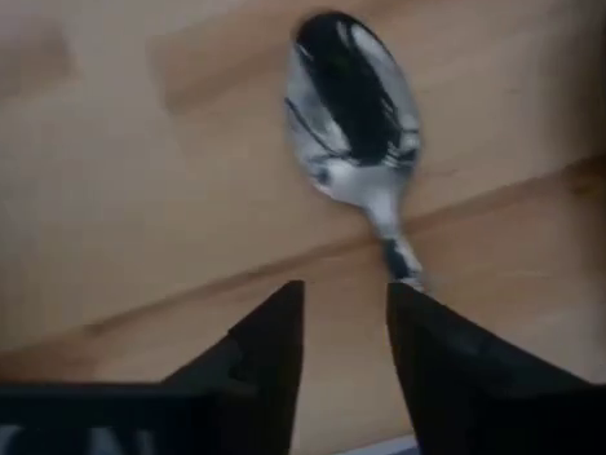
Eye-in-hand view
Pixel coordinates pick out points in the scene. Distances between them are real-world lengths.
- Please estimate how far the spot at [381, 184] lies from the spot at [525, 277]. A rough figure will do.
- It's about 6 cm.
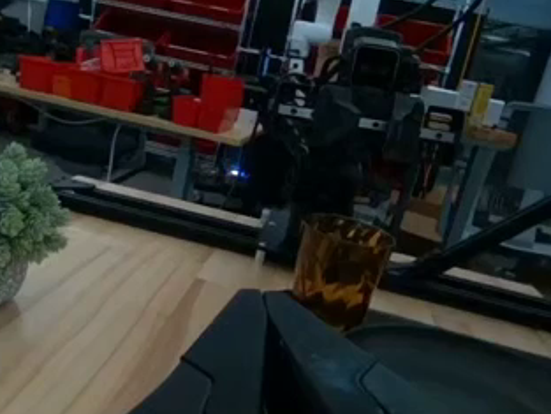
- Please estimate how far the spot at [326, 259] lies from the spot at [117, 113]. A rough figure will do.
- It's about 194 cm.
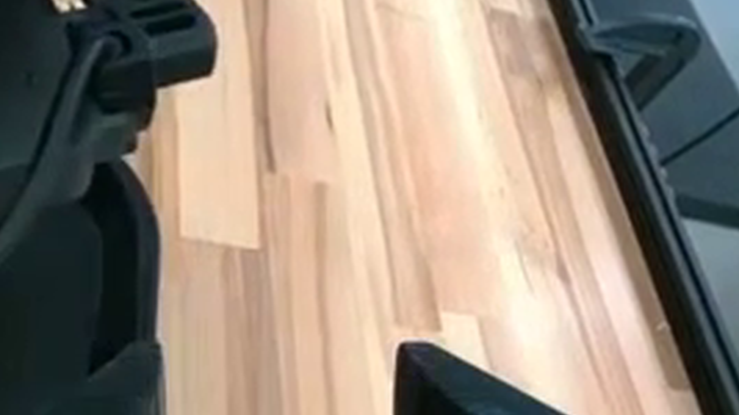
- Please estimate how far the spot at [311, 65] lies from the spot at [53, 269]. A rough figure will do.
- It's about 23 cm.
